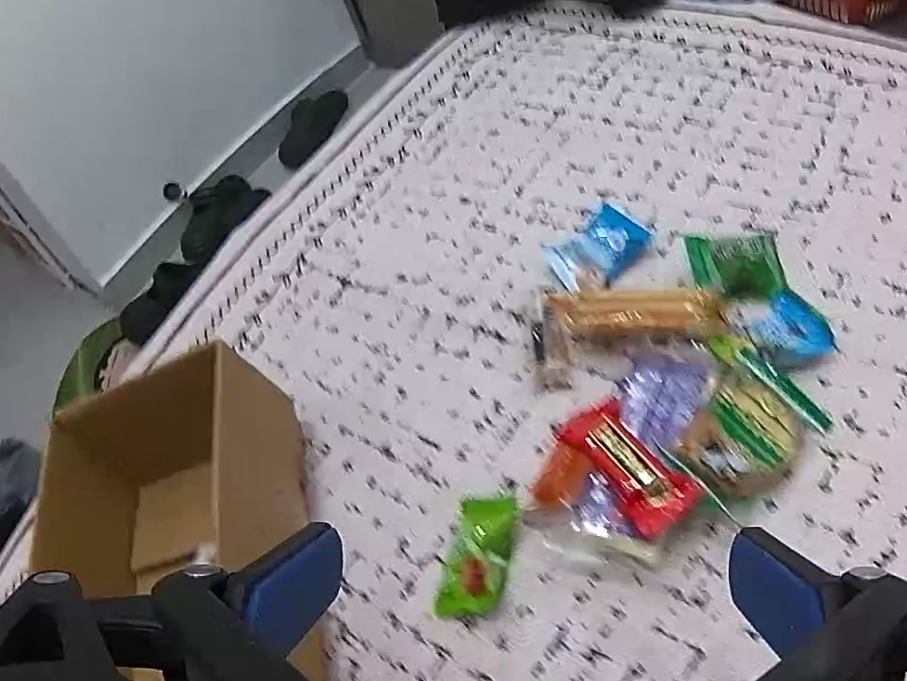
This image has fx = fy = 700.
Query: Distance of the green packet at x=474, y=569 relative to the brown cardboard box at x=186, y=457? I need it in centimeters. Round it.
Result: 23 centimeters
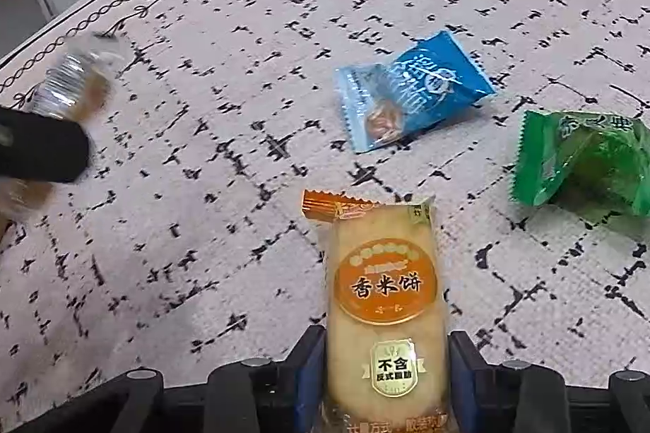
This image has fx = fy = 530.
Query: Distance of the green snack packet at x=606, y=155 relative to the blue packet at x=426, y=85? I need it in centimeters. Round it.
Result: 8 centimeters
